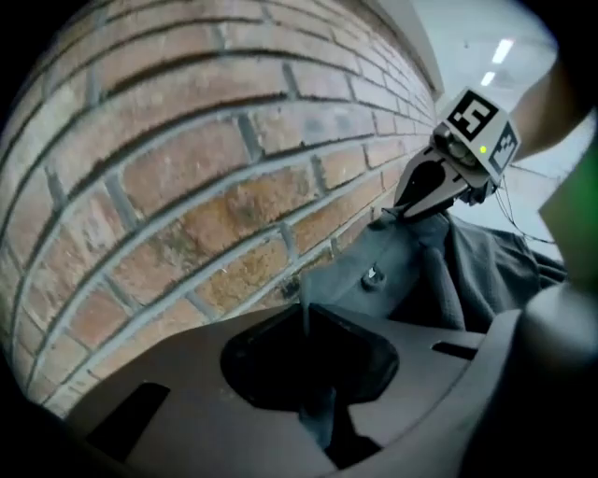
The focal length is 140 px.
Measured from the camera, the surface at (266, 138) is 11 cm away.
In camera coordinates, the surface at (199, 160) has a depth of 9 cm.
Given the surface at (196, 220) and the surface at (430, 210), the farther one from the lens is the surface at (430, 210).
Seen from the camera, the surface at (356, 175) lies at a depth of 21 cm.
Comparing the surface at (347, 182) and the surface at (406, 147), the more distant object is the surface at (406, 147).
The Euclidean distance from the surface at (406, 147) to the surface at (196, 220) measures 53 cm.
